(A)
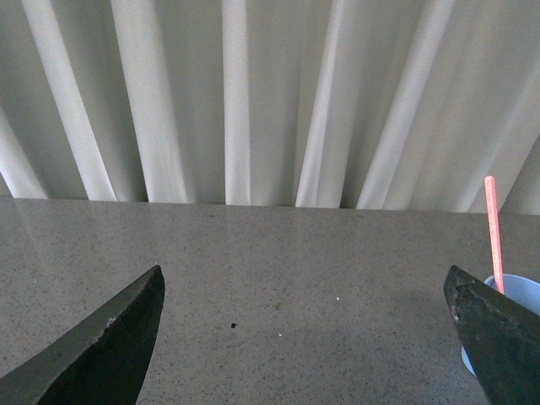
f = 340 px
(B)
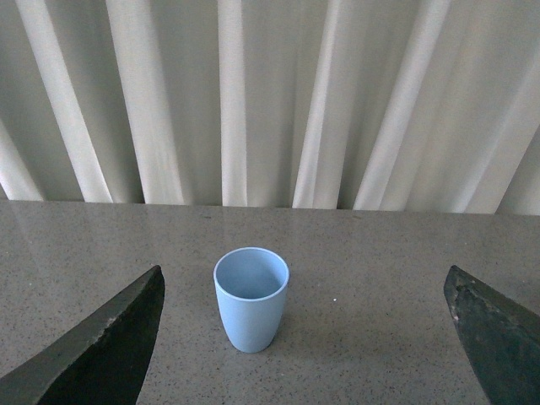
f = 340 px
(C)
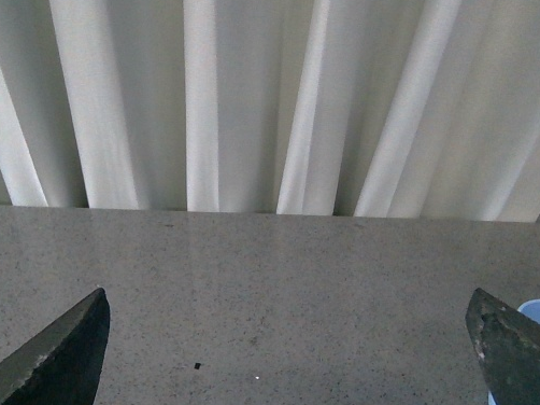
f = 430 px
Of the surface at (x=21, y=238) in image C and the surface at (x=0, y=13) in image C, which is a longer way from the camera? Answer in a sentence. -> Seen from the camera, of the surface at (x=21, y=238) in image C and the surface at (x=0, y=13) in image C the further one is the surface at (x=21, y=238) in image C.
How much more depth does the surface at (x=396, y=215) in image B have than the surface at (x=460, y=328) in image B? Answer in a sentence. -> The difference in camera distance, the surface at (x=396, y=215) in image B minus the surface at (x=460, y=328) in image B, is 54 cm.
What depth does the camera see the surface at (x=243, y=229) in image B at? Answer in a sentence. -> The surface at (x=243, y=229) in image B has a depth from the camera of 59 cm.
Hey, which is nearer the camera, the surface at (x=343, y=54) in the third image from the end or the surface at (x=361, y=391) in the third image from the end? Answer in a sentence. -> Checking the surface at (x=343, y=54) in the third image from the end against the surface at (x=361, y=391) in the third image from the end, the one with less depth is the surface at (x=361, y=391) in the third image from the end.
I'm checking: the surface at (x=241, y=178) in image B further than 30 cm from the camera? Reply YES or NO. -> YES
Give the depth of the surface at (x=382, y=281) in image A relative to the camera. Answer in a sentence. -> The depth of the surface at (x=382, y=281) in image A is 48 cm.
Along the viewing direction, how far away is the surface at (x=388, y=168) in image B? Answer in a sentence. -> The distance from the camera to the surface at (x=388, y=168) in image B comes out to 59 cm.
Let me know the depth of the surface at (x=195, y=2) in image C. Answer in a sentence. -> Along the camera's viewing axis, the surface at (x=195, y=2) in image C is 47 cm out.
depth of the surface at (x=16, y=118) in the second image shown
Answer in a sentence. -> The distance from the camera to the surface at (x=16, y=118) in the second image shown comes out to 58 cm.
